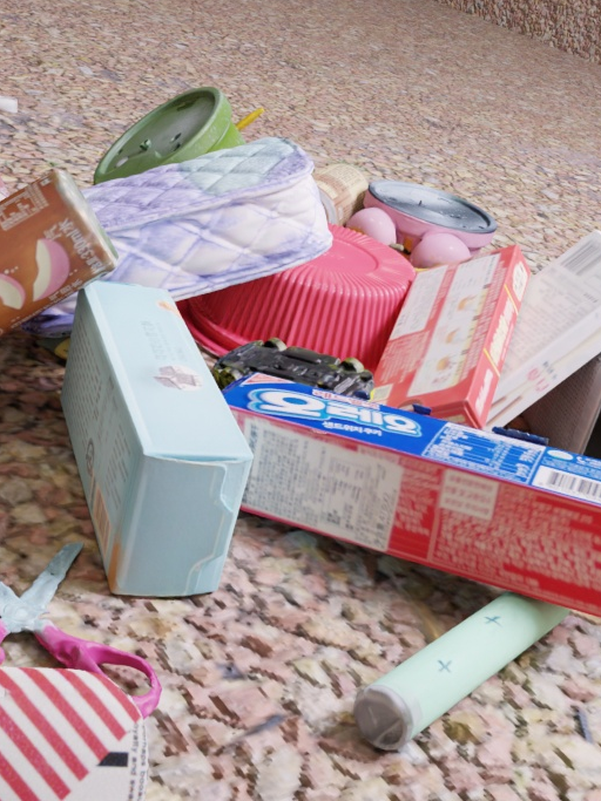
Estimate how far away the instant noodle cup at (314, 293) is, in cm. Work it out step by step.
Endpoints: (179, 302), (395, 323)
True span ≈ 15.1 cm
Apparent span = √((395 − 179)² + (323 − 302)²) = 217 px
Focal length ≈ 1080 px
Depth = focal length × true span ÷ apparent span = 1080 × 15.1 ÷ 217 = 75.2 cm
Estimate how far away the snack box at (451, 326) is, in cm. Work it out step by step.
Endpoints: (511, 246), (459, 424)
True span ≈ 11.3 cm
Apparent span = √((511 − 459)² + (424 − 246)²) = 185 px
Depth = focal length × true span ÷ apparent span = 1080 × 11.3 ÷ 185 = 66.0 cm
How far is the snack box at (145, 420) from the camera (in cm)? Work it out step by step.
Endpoints: (115, 281), (198, 595)
True span ≈ 15.7 cm
Apparent span = √((198 − 115)² + (595 − 281)²) = 325 px
Depth = focal length × true span ÷ apparent span = 1080 × 15.7 ÷ 325 = 52.2 cm
